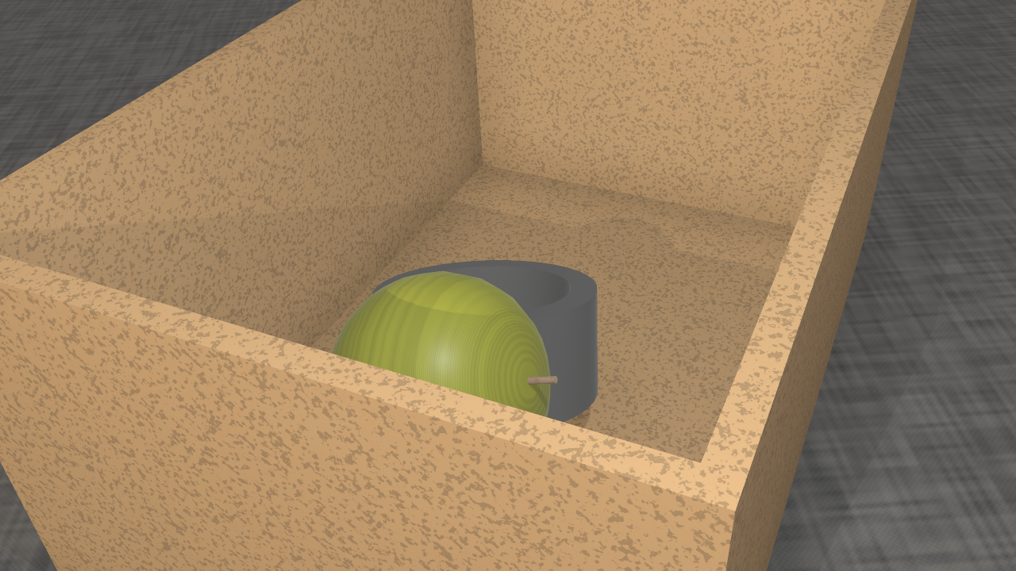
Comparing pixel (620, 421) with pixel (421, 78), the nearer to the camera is pixel (620, 421).
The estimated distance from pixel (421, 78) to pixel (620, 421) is 231 millimeters.
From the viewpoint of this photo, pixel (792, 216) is 573 millimeters away.
